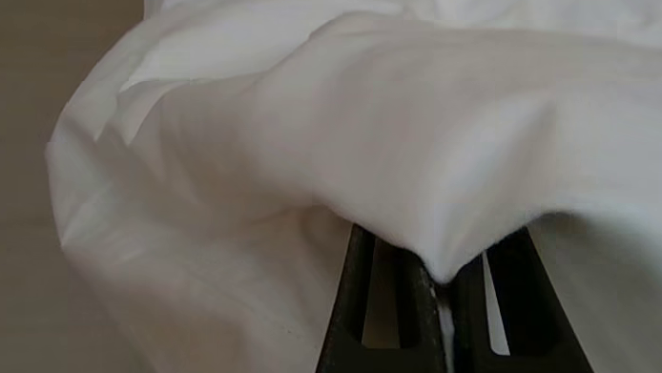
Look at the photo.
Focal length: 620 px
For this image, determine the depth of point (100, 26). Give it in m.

Point (100, 26) sits about 1.552 meters away.

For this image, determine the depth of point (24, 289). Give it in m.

Point (24, 289) sits about 1.075 meters away.

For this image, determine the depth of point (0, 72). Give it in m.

Point (0, 72) sits about 1.395 meters away.

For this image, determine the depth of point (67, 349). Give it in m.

Point (67, 349) sits about 1.016 meters away.

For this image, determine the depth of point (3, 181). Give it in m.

Point (3, 181) sits about 1.211 meters away.

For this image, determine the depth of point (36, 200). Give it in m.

Point (36, 200) sits about 1.188 meters away.

